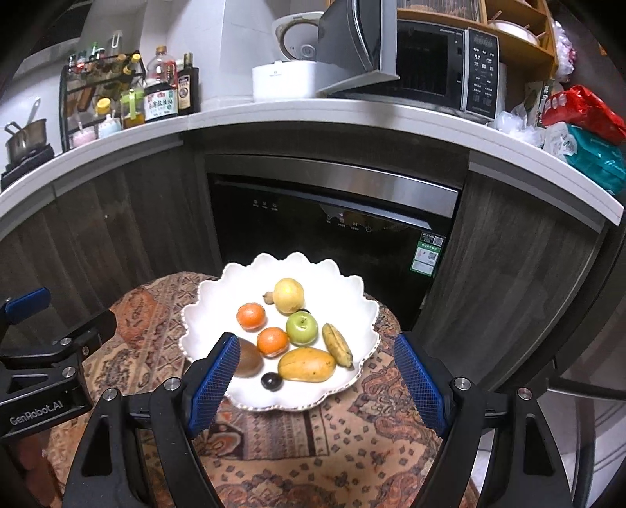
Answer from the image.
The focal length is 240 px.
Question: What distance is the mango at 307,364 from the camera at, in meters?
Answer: 0.291 m.

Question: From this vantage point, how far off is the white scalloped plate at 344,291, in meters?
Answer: 0.396 m.

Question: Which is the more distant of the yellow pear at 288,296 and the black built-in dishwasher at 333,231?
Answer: The black built-in dishwasher.

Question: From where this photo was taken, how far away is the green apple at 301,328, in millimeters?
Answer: 330 mm.

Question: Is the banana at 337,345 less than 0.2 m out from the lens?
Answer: No.

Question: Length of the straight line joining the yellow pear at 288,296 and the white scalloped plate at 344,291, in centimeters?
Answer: 9.2 cm.

